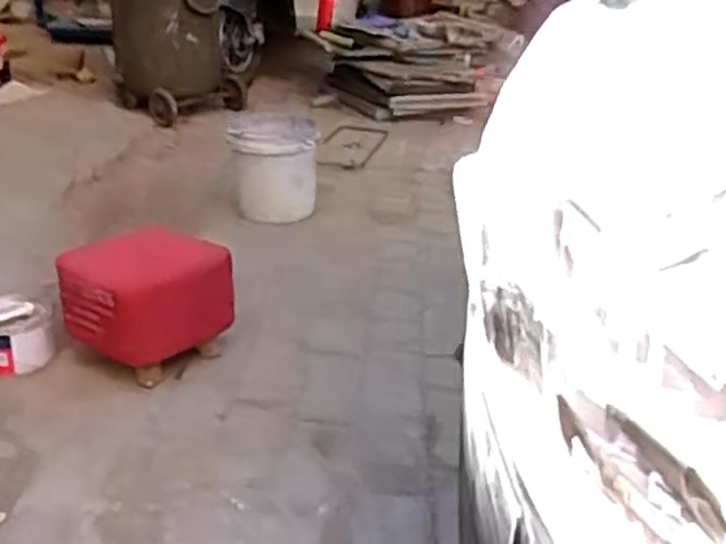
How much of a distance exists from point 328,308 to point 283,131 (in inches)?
24.75

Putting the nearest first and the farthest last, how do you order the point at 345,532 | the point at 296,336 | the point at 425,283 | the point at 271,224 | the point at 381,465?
the point at 345,532, the point at 381,465, the point at 296,336, the point at 425,283, the point at 271,224

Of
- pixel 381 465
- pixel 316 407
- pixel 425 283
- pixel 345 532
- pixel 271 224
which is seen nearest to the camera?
pixel 345 532

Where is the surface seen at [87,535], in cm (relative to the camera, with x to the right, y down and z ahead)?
(-37.7, 36.1, 114.3)

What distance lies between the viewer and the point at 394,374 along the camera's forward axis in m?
1.571

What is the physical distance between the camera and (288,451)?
134.4 centimetres

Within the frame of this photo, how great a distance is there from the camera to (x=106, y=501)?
1233mm

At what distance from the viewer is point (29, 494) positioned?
1241 mm

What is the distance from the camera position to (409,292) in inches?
73.39

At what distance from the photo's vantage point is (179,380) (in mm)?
1522

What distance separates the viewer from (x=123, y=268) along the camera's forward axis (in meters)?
1.419

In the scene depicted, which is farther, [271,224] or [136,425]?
[271,224]

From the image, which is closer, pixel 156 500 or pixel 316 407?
pixel 156 500

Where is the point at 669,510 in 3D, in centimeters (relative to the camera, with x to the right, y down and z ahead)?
(15.4, 12.1, 43.0)

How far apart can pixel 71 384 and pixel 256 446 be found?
15.21 inches

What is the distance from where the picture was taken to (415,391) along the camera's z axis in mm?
1521

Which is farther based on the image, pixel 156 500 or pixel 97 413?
pixel 97 413

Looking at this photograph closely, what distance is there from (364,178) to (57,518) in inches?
66.27

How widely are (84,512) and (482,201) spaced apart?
30.36 inches

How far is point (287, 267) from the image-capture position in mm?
1982

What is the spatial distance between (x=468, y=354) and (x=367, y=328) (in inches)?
33.51

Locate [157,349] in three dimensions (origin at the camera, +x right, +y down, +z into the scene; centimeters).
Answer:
(-35.5, 13.3, 144.9)

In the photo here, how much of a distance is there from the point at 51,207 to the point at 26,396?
2.735ft
